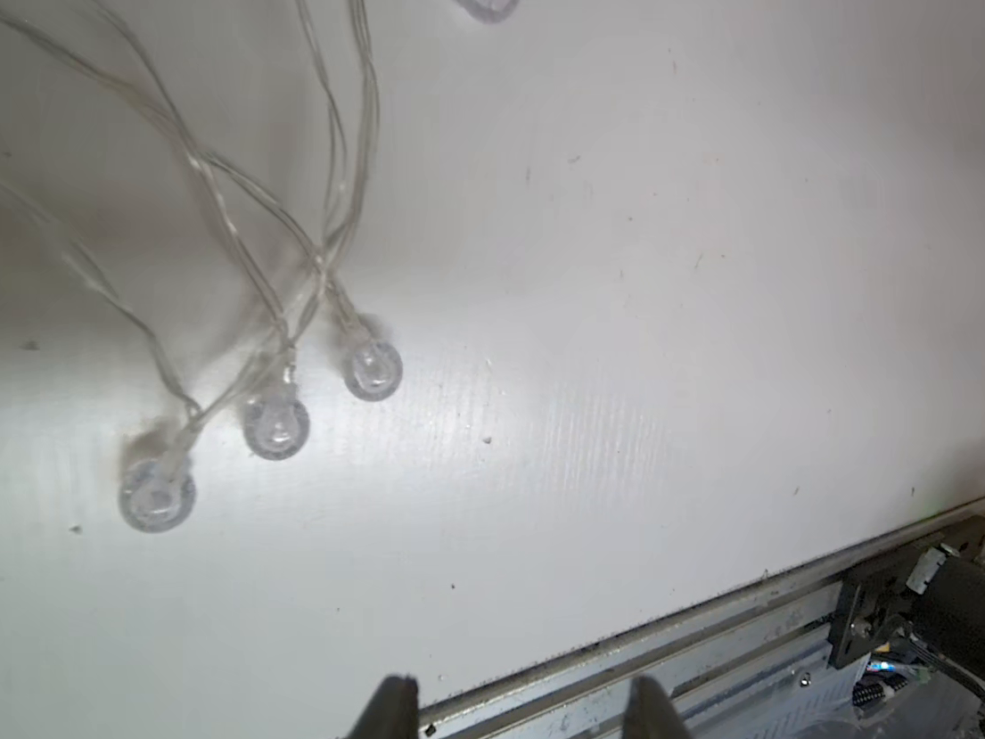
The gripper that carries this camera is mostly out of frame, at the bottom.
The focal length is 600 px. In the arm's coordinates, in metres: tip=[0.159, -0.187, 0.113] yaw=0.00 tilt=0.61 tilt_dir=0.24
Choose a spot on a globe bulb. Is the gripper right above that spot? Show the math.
Globe bulb: pixel (272, 422)
Where the gripper would land: (328, 456)
Offset right in the picture ~ -0.014 m
Offset up in the picture ~ 0.013 m
Picture right, in the arm's axes = (cos(yaw), sin(yaw)) = (cos(0.00), sin(0.00)) = (1.000, 0.000)
Picture up, in the arm's axes = (-sin(yaw), cos(yaw)) = (0.000, 1.000)
Move = offset right * picture right + offset up * picture up = -0.014 * (1.000, 0.000) + 0.013 * (0.000, 1.000) = (-0.014, 0.013) m
Goal = tip + move = (0.159, -0.187) + (-0.014, 0.013) = (0.145, -0.174) m
Length of the move = sqrt((-0.014)**2 + 0.013**2) = 0.019 m
Lined up (within 0.02 m)? 0.019 < 0.02, so yes
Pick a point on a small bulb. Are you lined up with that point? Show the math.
Small bulb: pixel (160, 500)
Where the gripper would land: (328, 456)
Offset right in the picture ~ -0.043 m
Offset up in the picture ~ -0.001 m
Picture right, in the arm's axes = (cos(yaw), sin(yaw)) = (cos(0.00), sin(0.00)) = (1.000, 0.000)
Picture up, in the arm's axes = (-sin(yaw), cos(yaw)) = (0.000, 1.000)
Move = offset right * picture right + offset up * picture up = -0.043 * (1.000, 0.000) + (-0.001) * (0.000, 1.000) = (-0.043, -0.001) m
Goal = tip + move = (0.159, -0.187) + (-0.043, -0.001) = (0.116, -0.188) m
Length of the move = sqrt((-0.043)**2 + (-0.001)**2) = 0.043 m
Lined up (within 0.02 m)? 0.043 >= 0.02, so no
